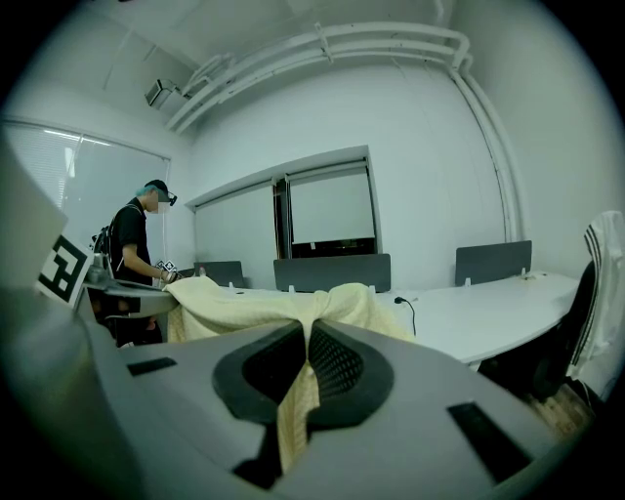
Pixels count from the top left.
point [358, 130] depth from viewpoint (metres): 0.9
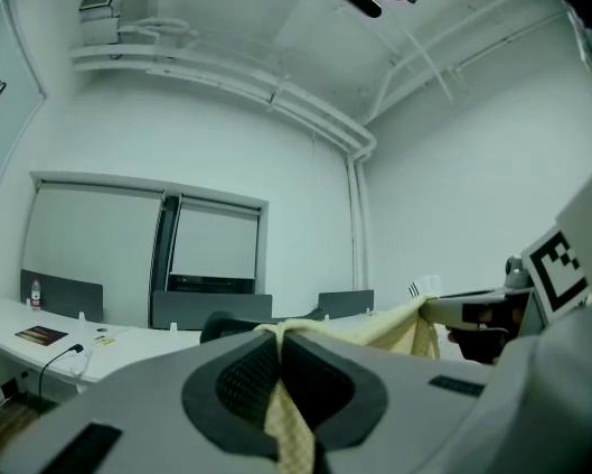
point [199, 99] depth from viewpoint (metres): 1.2
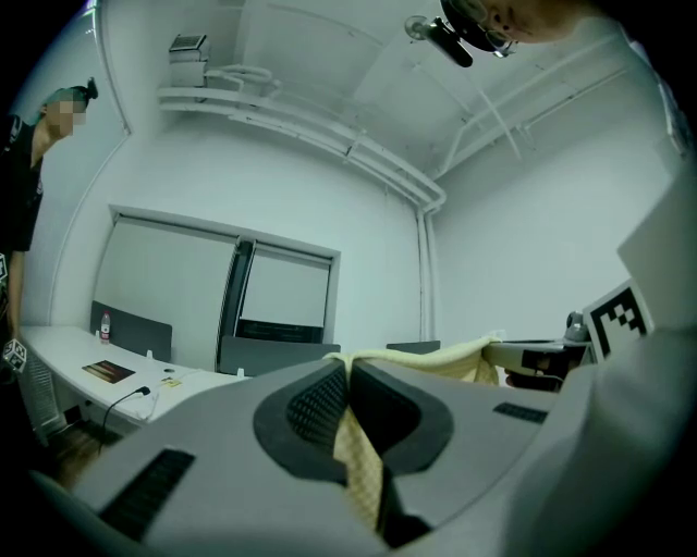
point [270, 132] depth from viewpoint (metres): 1.3
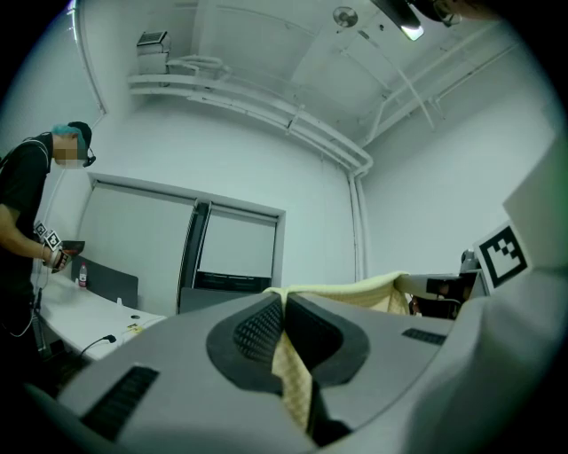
point [254, 248] depth from viewpoint (metres): 1.3
